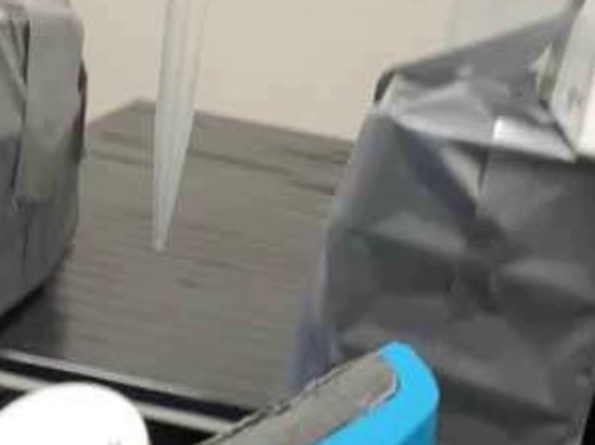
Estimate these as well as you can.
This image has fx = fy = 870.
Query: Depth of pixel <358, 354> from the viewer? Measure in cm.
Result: Approx. 26.2 cm.
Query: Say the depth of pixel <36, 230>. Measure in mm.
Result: Approx. 349 mm.
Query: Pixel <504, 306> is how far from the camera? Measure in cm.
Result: Approx. 24.9 cm.
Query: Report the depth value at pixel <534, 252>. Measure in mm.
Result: Approx. 243 mm.
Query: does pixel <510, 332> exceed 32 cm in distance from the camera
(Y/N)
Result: N.
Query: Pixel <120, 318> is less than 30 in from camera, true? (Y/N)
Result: Y.
